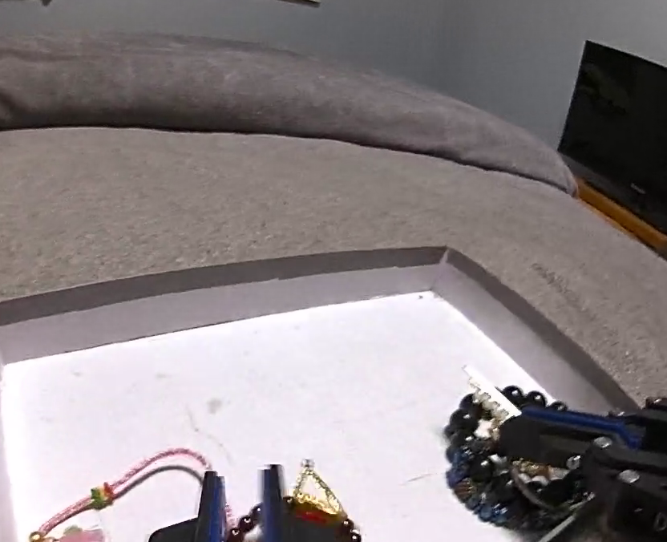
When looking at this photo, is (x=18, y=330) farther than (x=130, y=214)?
No

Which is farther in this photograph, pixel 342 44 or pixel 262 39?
pixel 342 44

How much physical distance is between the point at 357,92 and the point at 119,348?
0.640m

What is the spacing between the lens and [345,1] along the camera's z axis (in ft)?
6.994

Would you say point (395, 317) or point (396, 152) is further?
point (396, 152)

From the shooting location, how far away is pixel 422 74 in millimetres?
2497

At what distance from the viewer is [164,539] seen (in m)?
0.082

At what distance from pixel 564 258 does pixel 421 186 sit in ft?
0.654

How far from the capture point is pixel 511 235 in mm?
543

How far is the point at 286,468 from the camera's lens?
0.186 metres

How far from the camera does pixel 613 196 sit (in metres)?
1.454

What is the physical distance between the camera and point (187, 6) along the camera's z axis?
184.9 centimetres

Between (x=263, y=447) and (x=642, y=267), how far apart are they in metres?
0.654

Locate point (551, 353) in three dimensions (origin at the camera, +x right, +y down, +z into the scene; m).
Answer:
(0.134, 0.044, 0.277)

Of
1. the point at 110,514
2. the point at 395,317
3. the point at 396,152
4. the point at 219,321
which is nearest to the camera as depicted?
the point at 110,514

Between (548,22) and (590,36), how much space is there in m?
0.222

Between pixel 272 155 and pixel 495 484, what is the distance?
0.492 meters

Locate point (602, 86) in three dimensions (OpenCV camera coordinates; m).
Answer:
(0.931, -0.662, 1.429)

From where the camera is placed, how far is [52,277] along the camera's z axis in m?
0.276

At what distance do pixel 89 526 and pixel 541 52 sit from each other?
2227mm

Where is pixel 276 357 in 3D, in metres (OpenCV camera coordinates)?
(-0.029, 0.044, 0.249)

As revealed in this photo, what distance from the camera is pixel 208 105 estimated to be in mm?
639

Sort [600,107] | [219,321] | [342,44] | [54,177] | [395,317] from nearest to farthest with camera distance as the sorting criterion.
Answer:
[219,321]
[395,317]
[54,177]
[600,107]
[342,44]
